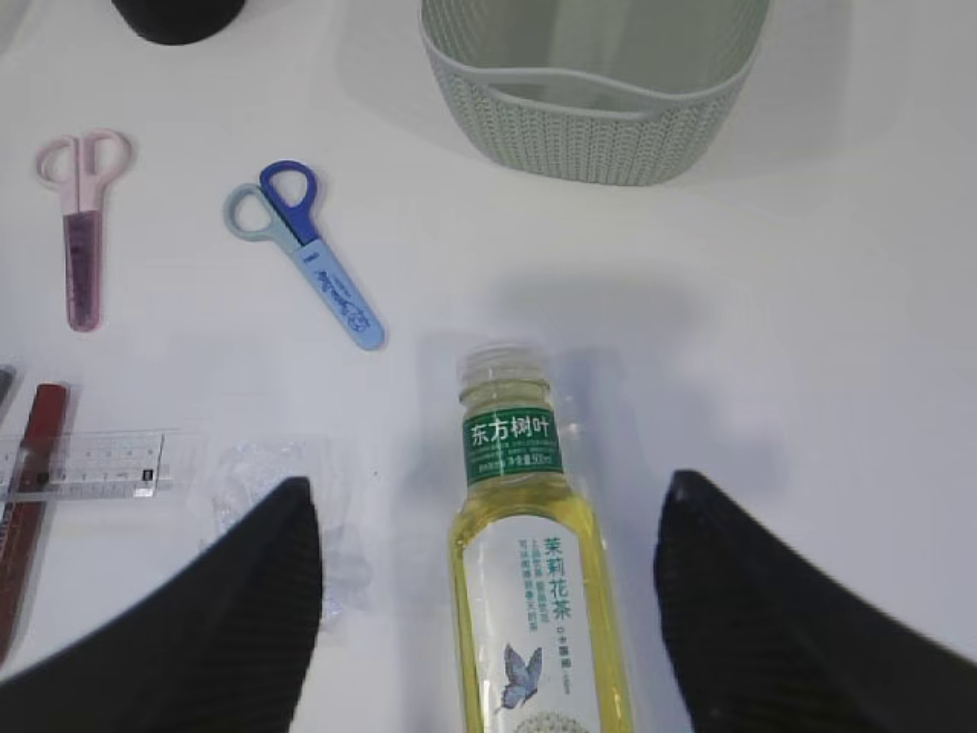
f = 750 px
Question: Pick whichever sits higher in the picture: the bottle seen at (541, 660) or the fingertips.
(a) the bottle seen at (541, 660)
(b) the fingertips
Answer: (b)

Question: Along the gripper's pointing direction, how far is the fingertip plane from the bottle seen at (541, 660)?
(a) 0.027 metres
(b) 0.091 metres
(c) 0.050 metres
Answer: (b)

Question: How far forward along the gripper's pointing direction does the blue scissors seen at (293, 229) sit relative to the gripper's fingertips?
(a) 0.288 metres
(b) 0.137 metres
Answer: (a)

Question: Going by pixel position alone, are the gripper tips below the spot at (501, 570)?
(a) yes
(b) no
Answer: (b)

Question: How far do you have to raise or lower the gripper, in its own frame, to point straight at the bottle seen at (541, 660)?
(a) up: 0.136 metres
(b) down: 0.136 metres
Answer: (b)

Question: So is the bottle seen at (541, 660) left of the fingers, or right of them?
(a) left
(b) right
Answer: (b)

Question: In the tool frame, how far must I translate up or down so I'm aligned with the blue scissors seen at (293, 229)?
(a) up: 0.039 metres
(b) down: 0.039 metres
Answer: (b)

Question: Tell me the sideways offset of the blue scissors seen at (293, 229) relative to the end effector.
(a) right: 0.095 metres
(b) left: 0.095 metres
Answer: (b)

